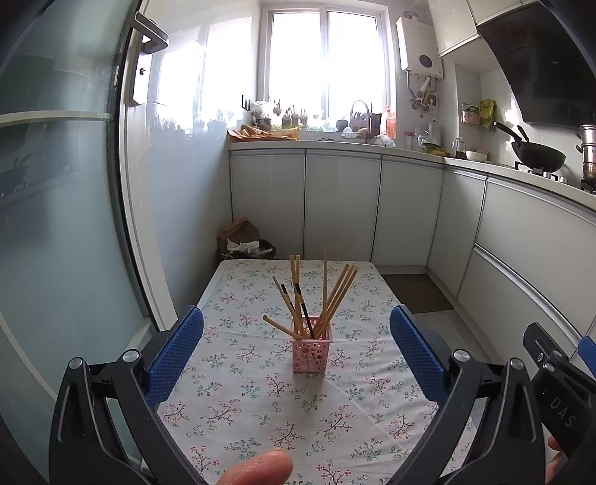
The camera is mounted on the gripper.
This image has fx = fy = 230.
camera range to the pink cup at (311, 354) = 40 cm
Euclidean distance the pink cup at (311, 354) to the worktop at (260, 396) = 13 cm
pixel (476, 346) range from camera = 74 cm
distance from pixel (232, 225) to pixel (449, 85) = 180 cm
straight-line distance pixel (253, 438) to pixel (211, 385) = 14 cm
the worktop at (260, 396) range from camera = 36 cm
